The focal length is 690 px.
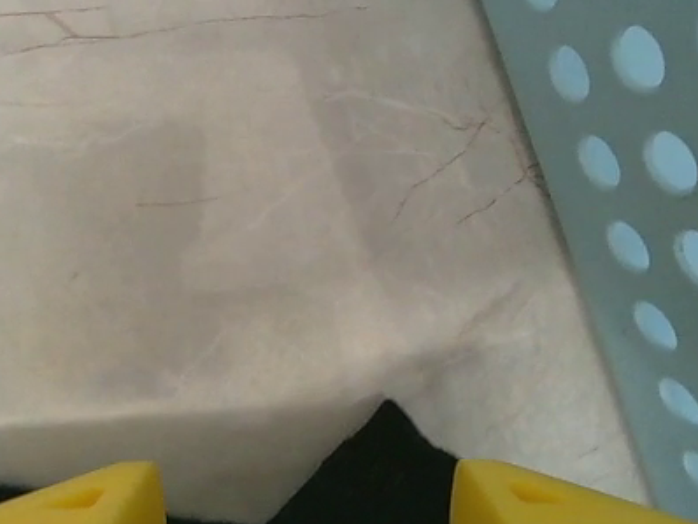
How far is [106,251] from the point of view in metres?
0.110

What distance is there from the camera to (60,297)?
0.356ft

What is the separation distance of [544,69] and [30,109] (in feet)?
0.270

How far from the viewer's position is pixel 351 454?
12.5 centimetres

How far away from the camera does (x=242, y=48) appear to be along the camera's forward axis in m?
0.113

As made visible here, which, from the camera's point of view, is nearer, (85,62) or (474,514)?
(474,514)

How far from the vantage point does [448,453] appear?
128mm

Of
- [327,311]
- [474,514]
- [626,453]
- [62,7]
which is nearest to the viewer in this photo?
[474,514]

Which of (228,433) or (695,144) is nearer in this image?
(695,144)

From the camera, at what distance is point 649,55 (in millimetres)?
89

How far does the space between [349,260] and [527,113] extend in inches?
1.62

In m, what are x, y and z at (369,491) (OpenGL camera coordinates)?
(0.003, -0.040, -0.122)

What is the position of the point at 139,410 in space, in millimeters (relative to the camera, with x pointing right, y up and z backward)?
(-35, -25, -115)

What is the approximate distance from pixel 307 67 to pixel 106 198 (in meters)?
0.041

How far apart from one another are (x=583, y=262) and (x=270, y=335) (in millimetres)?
59

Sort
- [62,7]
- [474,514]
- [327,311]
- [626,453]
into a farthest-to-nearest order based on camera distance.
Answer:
[626,453]
[327,311]
[62,7]
[474,514]

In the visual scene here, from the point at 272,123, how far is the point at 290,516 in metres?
0.069

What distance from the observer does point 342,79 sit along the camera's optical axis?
12.0 cm

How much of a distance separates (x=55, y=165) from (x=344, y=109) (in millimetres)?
49

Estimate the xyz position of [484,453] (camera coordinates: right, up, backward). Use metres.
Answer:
(0.026, -0.037, -0.137)

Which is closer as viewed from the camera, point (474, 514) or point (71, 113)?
point (474, 514)

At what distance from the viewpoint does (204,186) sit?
114 millimetres

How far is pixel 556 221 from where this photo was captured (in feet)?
0.448
